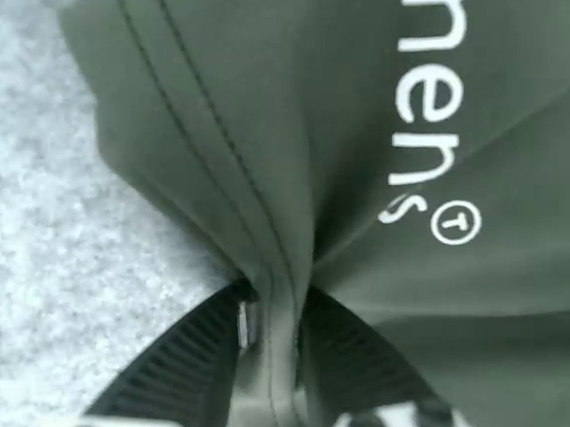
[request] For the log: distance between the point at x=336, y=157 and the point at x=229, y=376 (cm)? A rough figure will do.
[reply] 6
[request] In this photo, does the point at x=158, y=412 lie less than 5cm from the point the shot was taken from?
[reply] no
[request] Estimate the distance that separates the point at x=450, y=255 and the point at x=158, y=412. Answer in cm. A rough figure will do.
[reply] 8
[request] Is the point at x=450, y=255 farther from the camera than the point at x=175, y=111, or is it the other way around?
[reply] point at x=450, y=255
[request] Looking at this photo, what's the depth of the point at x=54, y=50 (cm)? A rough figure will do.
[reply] 8
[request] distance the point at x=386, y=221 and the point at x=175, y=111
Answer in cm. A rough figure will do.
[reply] 6
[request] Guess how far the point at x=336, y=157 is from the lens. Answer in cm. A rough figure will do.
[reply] 10
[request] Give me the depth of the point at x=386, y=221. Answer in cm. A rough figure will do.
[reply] 11
